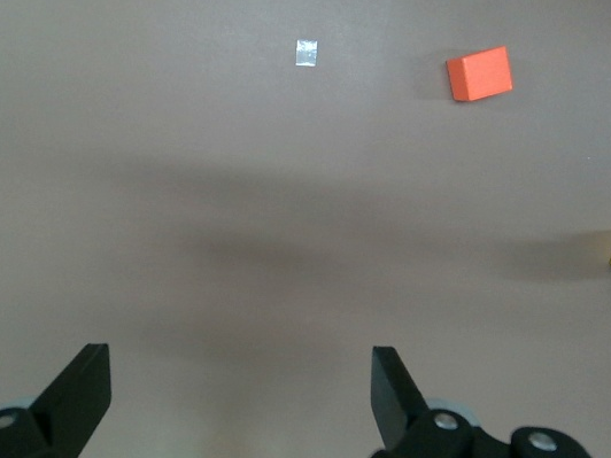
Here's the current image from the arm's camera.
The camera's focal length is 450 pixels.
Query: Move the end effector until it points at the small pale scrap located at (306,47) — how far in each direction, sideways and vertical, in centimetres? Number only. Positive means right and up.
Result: (+5.3, +19.7)
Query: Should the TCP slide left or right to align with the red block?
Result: right
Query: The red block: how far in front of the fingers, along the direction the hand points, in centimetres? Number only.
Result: 34.3
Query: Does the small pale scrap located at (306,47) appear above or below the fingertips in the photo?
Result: above
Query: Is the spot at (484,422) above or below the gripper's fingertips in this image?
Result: below
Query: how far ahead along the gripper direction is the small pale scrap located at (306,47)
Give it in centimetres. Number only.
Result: 38.6
